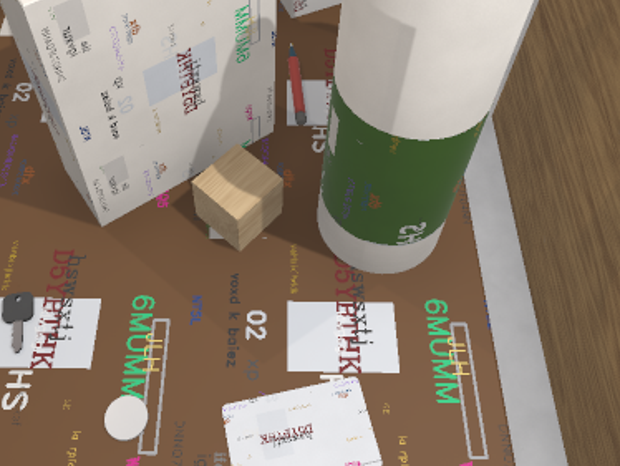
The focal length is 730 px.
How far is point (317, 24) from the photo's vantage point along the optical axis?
2.036ft

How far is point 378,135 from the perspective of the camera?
37.8 cm

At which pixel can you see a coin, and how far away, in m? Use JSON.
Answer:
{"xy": [126, 418], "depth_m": 0.450}

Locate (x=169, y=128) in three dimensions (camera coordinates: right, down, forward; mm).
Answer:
(-93, -69, 473)

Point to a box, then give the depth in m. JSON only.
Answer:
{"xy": [146, 25], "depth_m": 0.387}

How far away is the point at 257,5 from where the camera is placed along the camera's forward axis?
43.3cm

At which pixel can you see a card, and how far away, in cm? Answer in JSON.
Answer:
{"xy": [299, 438], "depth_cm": 45.2}

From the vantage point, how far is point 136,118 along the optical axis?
444mm

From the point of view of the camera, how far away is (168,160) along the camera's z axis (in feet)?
1.64

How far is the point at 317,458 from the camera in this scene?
44.8cm

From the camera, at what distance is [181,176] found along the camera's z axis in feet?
1.73

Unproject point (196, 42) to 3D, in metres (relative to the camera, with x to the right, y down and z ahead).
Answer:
(-0.069, -0.114, 0.424)

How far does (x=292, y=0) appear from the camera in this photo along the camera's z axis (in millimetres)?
603
